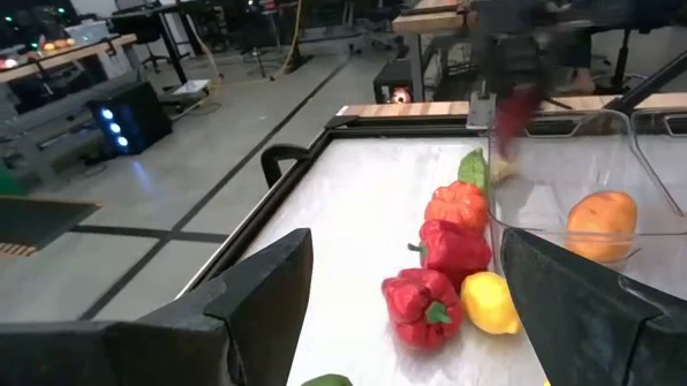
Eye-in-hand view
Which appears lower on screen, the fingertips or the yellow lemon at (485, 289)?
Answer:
In the camera image, the yellow lemon at (485, 289) appears lower than the fingertips.
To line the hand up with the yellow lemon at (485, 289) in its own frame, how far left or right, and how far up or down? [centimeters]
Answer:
The gripper should go 9.5 cm right and 15.8 cm down.
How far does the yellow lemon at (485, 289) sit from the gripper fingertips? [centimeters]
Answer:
27.0 cm in a straight line.
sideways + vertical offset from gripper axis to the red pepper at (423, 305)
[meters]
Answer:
To center the red pepper at (423, 305) on the tool axis, the gripper moves 0.035 m right and 0.163 m down.
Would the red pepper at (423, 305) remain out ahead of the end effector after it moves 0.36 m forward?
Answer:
no
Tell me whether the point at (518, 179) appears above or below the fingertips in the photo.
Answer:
The point at (518, 179) appears above the fingertips in the photo.
